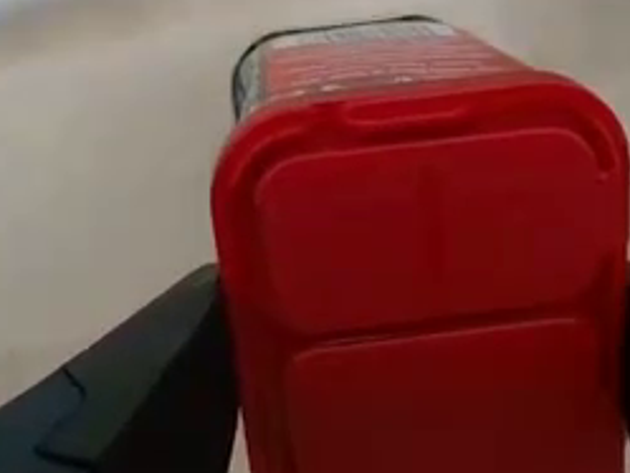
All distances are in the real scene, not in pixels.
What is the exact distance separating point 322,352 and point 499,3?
0.637 ft

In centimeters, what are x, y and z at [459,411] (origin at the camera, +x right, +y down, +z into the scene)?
(1.6, 2.0, 9.4)

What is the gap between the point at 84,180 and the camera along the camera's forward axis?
256 mm

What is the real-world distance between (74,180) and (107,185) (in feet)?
0.033

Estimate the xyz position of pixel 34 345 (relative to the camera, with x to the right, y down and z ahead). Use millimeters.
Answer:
(-90, 34, 268)

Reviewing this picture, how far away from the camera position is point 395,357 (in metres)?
0.092

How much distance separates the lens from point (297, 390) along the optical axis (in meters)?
0.092

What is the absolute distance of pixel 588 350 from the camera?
93mm

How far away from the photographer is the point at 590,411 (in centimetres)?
9.6

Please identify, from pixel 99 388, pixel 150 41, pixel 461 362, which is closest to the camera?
pixel 99 388

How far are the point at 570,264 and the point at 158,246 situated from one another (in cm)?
19.1

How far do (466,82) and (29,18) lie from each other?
19.3 centimetres

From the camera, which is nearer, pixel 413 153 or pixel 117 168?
pixel 413 153

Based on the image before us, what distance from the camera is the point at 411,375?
0.093 meters

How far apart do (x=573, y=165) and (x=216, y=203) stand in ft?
0.125

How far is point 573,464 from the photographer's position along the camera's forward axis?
0.098 meters

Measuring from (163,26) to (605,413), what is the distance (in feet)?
0.624

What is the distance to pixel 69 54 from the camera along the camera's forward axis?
0.807ft

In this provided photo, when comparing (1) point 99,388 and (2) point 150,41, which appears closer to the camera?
(1) point 99,388

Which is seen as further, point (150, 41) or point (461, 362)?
point (150, 41)

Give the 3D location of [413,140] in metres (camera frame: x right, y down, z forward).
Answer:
(0.010, -0.010, 0.084)

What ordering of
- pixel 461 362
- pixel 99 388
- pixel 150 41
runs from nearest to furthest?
1. pixel 99 388
2. pixel 461 362
3. pixel 150 41

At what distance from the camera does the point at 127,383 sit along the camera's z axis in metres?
0.073
